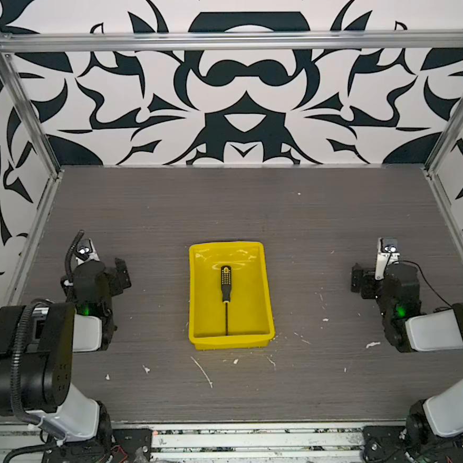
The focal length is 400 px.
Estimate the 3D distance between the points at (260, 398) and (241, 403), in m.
0.04
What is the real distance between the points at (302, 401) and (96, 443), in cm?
40.1
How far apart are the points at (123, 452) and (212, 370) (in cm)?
22.2
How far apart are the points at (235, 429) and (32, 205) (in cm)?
84.5
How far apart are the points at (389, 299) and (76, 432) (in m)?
0.59
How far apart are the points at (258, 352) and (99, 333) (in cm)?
36.1
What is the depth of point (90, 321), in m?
0.68
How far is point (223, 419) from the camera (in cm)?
79.4
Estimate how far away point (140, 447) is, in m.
0.75
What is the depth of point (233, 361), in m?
0.86
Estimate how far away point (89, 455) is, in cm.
69.2
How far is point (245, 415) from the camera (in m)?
0.80
